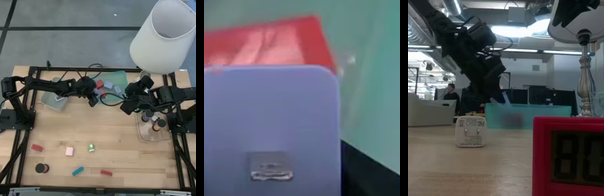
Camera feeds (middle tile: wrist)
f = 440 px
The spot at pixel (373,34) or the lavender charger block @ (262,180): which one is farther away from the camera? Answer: the spot at pixel (373,34)
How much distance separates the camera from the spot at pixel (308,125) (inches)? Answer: about 3.2 inches
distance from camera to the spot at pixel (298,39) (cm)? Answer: about 15.1 centimetres
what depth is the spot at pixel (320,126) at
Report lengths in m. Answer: about 0.081 metres
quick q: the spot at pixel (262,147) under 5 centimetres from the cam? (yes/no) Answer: no
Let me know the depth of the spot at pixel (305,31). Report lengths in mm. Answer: about 153 millimetres
